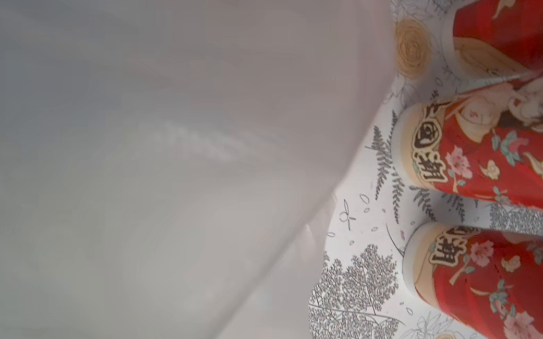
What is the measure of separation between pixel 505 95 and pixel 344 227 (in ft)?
0.385

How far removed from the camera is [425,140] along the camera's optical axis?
23.1 centimetres

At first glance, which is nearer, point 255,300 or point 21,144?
point 21,144

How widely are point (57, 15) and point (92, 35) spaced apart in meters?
0.016

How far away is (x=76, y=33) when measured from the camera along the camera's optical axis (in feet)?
0.563

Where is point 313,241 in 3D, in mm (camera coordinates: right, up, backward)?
(28, -46, -235)

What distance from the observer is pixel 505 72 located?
25.6 cm

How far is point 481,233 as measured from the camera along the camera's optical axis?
0.775ft

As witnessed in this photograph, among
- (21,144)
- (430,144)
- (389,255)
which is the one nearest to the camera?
(21,144)

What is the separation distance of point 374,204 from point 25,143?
215mm

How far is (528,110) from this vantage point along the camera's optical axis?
0.175 meters

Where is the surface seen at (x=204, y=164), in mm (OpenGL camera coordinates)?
(-39, 2, -201)

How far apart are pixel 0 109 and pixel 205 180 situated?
10.2cm

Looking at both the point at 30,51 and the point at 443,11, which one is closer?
the point at 30,51

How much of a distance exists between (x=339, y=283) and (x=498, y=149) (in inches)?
4.92

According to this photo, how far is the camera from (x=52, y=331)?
0.553ft

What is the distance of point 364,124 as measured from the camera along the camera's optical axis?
0.250 m

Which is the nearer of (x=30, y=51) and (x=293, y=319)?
(x=30, y=51)

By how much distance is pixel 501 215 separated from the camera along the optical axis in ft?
1.049

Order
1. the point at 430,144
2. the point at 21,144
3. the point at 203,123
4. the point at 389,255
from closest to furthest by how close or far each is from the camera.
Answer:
1. the point at 21,144
2. the point at 203,123
3. the point at 430,144
4. the point at 389,255

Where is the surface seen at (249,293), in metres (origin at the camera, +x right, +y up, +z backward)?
(-0.014, -0.073, -0.216)

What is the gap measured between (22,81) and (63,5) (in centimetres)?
3.9

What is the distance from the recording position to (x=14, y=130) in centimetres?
16.2
